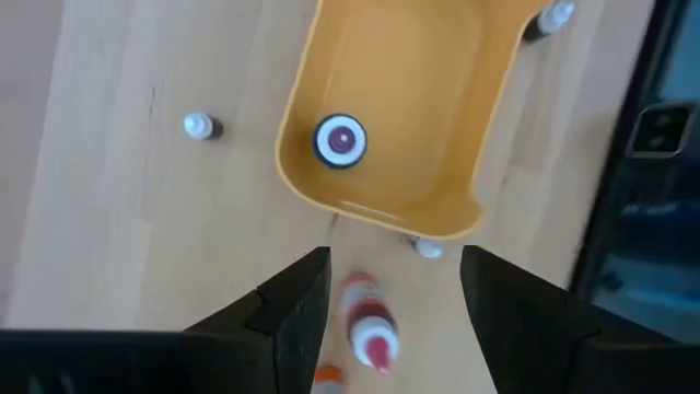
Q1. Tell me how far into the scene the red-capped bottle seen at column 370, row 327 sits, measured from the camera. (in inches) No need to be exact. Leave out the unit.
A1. 9

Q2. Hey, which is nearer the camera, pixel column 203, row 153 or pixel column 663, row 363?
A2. pixel column 663, row 363

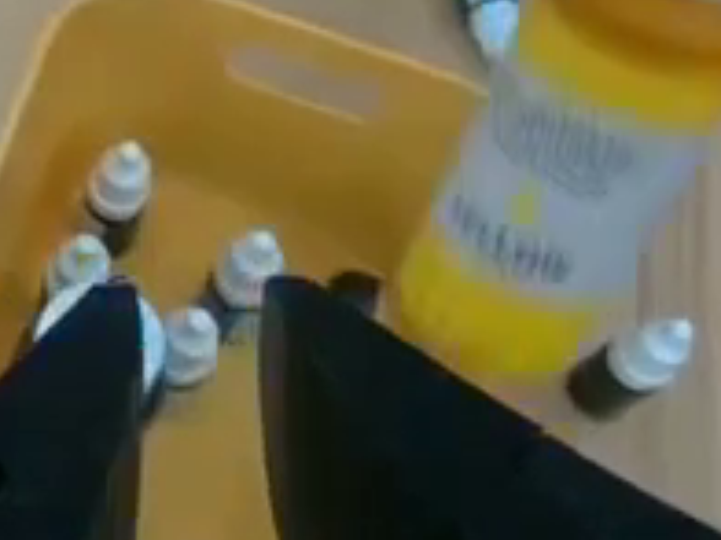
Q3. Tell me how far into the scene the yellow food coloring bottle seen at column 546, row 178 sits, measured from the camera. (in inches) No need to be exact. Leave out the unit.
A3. 9

